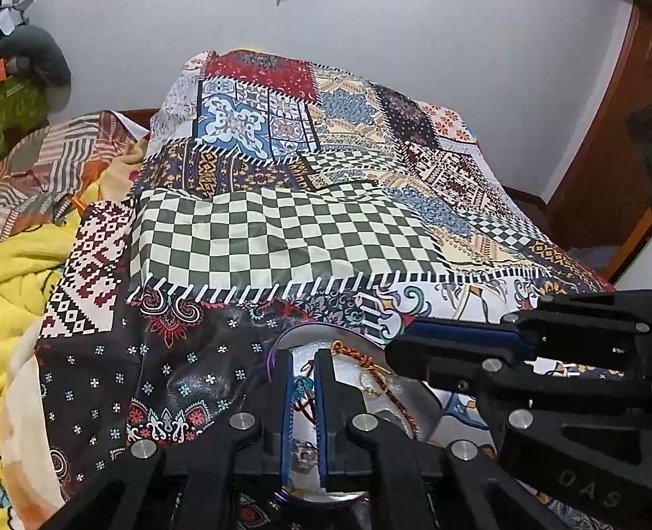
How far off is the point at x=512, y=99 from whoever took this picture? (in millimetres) 1435 millimetres
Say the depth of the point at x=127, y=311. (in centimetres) 17.6 centimetres
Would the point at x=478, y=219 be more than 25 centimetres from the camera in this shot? yep
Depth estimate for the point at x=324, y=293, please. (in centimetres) 22.5 centimetres
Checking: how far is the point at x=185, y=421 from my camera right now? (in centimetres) 14.7 centimetres
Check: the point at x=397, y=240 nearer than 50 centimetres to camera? yep
